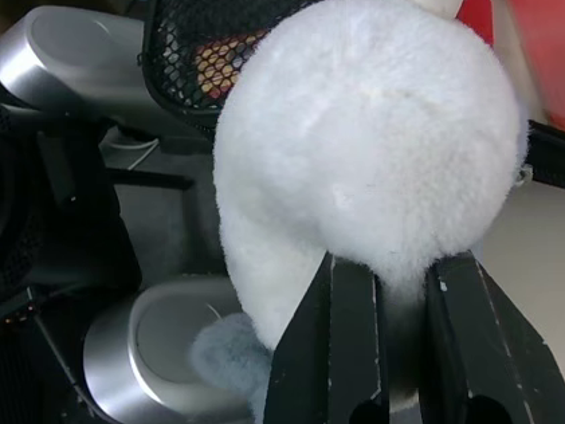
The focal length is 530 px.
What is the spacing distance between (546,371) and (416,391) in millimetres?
20

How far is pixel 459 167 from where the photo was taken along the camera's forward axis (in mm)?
79

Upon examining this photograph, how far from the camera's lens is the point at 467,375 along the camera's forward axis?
6.3 centimetres

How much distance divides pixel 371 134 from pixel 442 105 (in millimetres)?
12

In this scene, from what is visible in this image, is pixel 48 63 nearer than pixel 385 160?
No

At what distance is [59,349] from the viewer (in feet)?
0.918

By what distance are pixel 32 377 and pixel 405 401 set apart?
1.005 ft

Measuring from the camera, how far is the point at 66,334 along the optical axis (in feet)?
0.931

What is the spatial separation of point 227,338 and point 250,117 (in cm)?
4.7

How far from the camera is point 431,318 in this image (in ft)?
0.239

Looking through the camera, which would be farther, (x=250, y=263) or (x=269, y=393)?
(x=250, y=263)

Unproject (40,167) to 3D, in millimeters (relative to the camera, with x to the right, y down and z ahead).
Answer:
(-123, -23, 281)

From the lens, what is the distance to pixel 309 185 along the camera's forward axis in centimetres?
8.4

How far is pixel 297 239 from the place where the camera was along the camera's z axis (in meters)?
0.092

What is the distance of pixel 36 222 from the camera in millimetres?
269

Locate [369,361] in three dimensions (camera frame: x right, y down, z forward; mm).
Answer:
(11, 18, 64)

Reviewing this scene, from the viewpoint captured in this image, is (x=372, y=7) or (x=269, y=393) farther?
(x=372, y=7)
